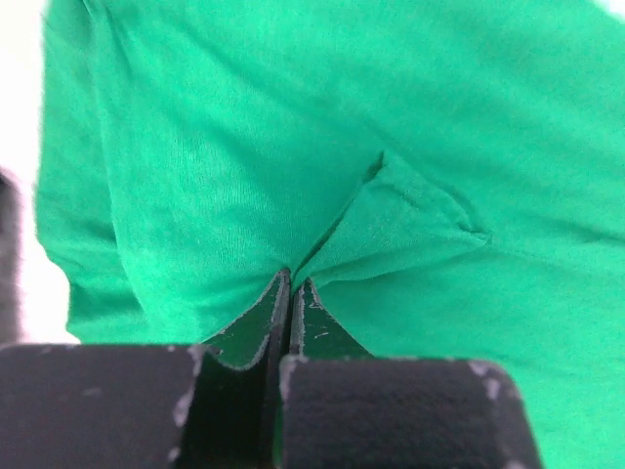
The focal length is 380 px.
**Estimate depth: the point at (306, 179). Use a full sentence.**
Judging by eye, the point at (306, 179) is 20.4 cm from the camera.

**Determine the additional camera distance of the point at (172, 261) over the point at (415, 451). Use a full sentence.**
With the point at (415, 451) set to zero depth, the point at (172, 261) sits at 17.2 cm.

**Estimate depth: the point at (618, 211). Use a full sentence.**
The estimated depth of the point at (618, 211) from the camera is 22.2 cm.

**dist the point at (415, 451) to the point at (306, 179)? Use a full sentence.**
The vector from the point at (415, 451) to the point at (306, 179) has a length of 18.2 cm.

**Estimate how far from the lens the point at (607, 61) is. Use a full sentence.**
The camera depth at the point at (607, 61) is 20.1 cm.

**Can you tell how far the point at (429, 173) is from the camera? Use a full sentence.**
The point at (429, 173) sits 20.8 cm from the camera.

